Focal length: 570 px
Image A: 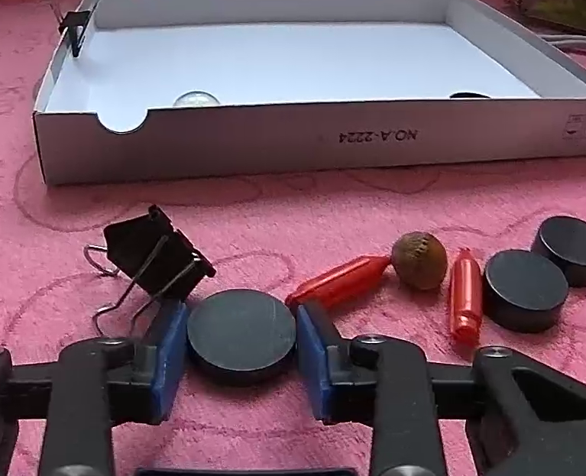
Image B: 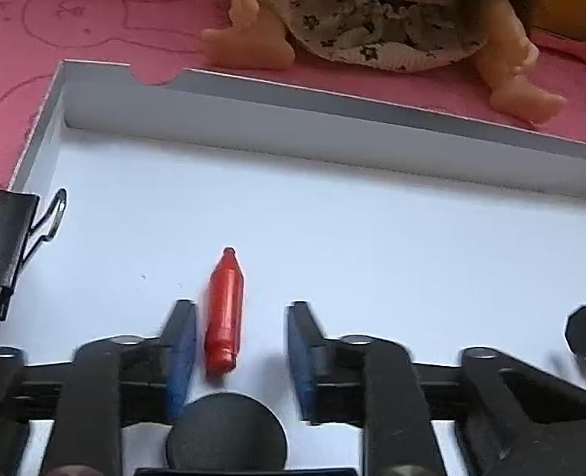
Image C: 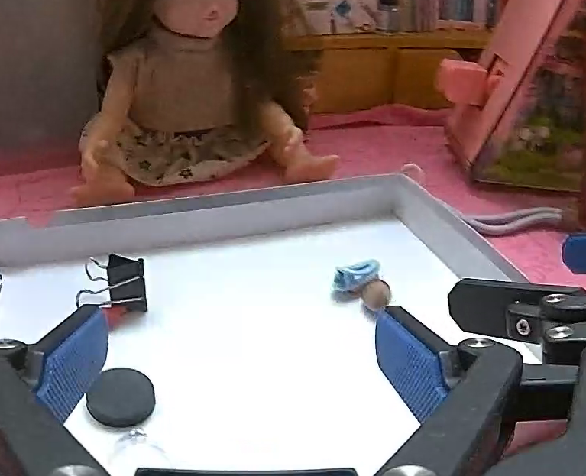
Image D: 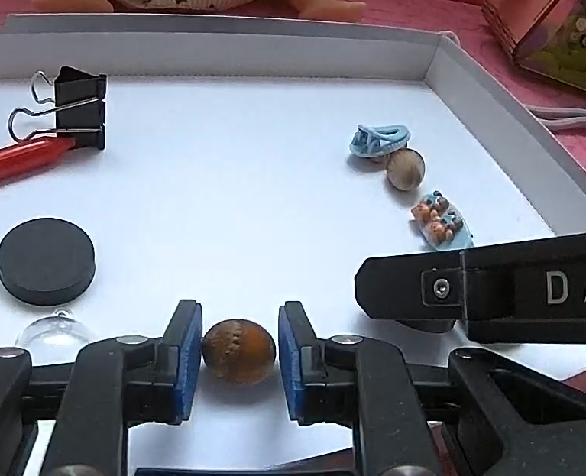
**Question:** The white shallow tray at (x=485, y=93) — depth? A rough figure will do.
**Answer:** 0.31 m

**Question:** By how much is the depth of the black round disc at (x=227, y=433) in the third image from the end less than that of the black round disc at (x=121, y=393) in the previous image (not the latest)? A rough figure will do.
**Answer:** 0.11 m

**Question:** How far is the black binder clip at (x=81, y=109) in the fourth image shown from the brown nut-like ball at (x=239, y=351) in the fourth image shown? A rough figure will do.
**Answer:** 0.13 m

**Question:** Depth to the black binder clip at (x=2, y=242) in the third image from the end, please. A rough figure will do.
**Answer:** 0.14 m

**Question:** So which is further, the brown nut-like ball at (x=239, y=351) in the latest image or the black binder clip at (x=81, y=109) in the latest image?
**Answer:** the black binder clip

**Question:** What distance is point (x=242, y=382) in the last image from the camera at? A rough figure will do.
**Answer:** 0.16 m

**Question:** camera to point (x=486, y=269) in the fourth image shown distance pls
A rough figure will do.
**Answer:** 0.12 m

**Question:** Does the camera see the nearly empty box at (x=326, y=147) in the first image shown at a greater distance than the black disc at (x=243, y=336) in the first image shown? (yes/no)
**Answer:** yes

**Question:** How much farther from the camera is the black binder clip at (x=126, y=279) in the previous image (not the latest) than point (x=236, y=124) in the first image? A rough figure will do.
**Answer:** 0.07 m

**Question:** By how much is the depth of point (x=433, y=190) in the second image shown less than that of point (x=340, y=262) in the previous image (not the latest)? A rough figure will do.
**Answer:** 0.13 m

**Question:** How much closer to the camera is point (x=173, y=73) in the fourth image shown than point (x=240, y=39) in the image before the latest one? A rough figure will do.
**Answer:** 0.16 m

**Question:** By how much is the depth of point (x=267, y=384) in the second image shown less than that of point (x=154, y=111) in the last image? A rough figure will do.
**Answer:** 0.09 m

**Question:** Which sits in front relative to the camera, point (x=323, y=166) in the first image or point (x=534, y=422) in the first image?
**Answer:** point (x=534, y=422) in the first image

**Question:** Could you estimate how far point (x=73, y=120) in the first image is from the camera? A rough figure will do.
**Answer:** 0.22 m

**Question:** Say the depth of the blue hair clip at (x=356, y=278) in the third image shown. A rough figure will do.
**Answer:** 0.35 m

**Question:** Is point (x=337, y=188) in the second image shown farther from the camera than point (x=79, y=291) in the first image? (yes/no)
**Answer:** yes

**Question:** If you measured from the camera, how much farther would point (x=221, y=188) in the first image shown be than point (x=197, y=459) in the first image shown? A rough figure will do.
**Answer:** 0.10 m

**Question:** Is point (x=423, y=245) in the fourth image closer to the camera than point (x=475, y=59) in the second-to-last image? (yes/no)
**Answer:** yes

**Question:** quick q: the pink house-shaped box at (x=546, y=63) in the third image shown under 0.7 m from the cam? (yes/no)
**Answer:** yes

